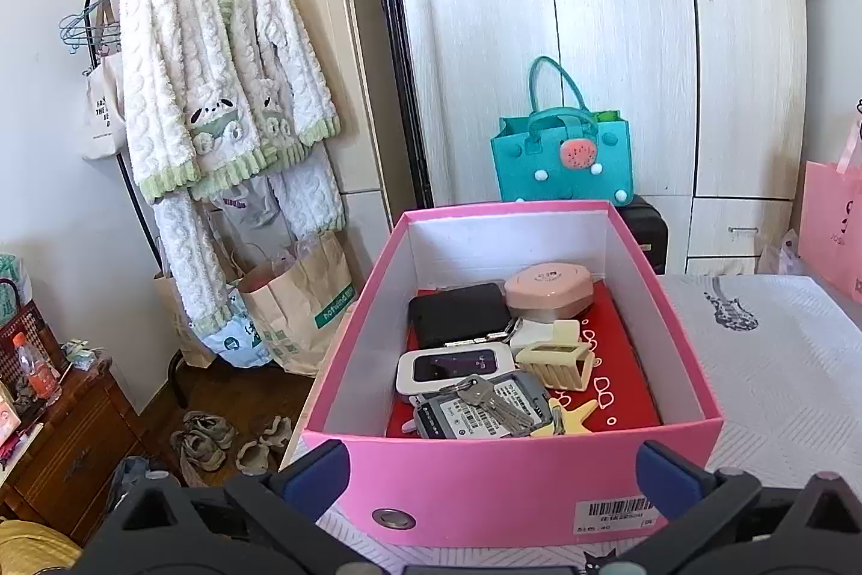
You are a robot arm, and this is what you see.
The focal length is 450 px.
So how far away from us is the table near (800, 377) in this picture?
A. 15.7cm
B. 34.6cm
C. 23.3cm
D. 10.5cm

B

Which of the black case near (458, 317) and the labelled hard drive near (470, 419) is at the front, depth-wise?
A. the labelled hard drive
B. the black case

A

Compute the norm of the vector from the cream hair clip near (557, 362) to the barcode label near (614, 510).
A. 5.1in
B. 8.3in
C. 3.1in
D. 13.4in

A

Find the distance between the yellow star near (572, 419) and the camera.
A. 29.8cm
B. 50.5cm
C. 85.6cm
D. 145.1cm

A

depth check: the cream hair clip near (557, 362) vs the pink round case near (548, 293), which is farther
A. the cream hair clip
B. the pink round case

B

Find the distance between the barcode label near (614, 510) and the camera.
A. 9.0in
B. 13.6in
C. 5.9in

A

